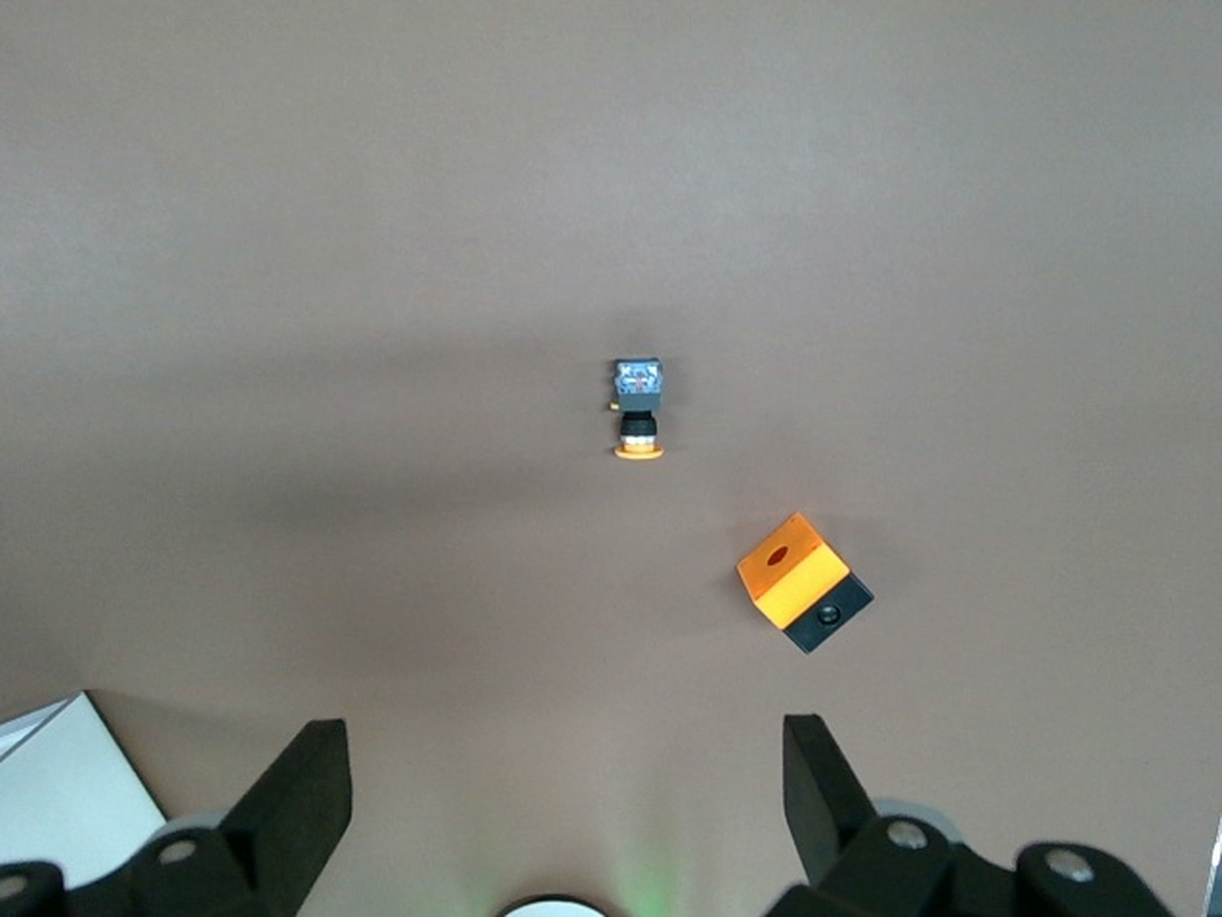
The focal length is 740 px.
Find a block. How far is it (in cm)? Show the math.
Location: (795, 577)
Edge pixels: (762, 541), (839, 628)
Size in the image = √((839 - 762)² + (628 - 541)²) = 116 px
Real size ≈ 9.4 cm
Depth = focal length × real size / size in the image = 740 × 9.4 / 116 = 60.0 cm
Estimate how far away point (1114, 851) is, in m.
0.741
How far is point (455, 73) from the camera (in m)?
0.530
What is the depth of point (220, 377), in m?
0.584
